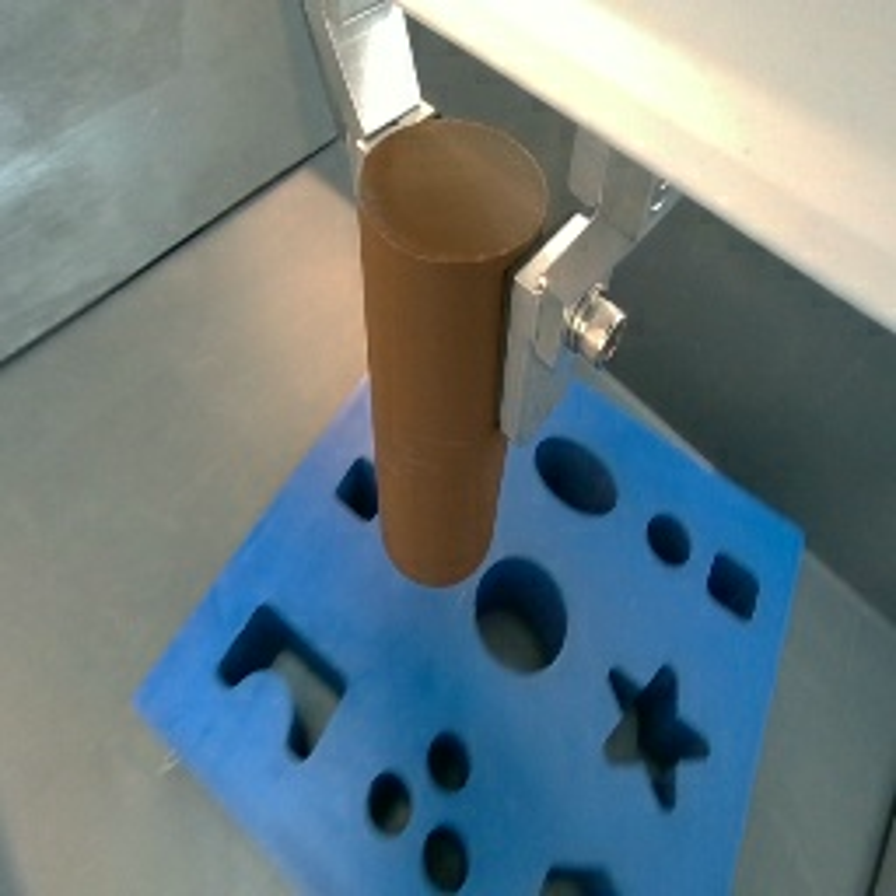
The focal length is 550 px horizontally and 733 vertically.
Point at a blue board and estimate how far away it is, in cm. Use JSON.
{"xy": [586, 712], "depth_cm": 23.4}
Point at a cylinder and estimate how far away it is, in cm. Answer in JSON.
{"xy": [446, 211], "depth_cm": 11.1}
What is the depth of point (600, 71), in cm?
7.6
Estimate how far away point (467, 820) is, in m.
0.214
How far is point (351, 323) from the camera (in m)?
0.390
